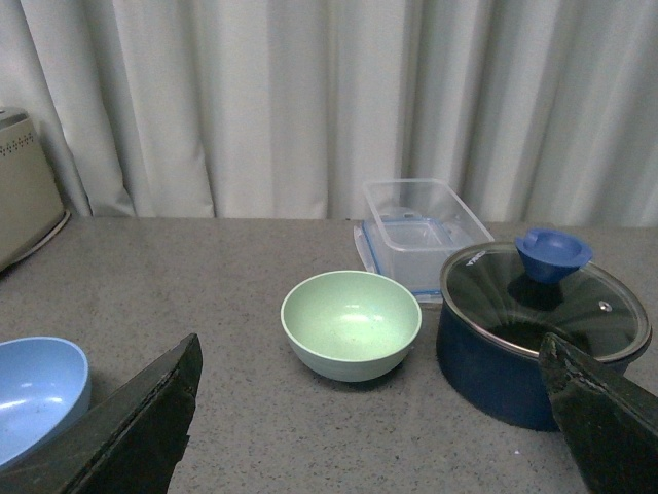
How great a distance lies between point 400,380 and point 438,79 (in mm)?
443

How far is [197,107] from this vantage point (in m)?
0.620

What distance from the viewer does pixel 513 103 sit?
0.611 meters

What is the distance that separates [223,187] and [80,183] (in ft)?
0.792

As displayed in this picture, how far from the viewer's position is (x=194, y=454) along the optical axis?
0.333 m

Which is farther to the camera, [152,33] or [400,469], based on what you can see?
[152,33]

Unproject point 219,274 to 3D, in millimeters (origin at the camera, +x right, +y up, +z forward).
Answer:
(-151, -30, 563)

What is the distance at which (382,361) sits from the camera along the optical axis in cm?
35.3

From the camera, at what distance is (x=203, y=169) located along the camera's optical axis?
2.202ft

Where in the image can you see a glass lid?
(539,329)

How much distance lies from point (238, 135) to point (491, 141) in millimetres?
406

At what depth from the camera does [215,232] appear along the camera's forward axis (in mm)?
668

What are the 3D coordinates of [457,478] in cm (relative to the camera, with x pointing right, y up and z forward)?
(9.9, -17.6, 31.7)

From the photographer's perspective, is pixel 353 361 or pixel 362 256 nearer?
pixel 353 361

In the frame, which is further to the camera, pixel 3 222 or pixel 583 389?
pixel 3 222

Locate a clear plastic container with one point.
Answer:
[422,225]

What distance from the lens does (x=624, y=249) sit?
0.632 meters

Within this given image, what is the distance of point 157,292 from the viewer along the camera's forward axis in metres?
0.527

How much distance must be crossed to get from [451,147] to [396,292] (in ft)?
1.044
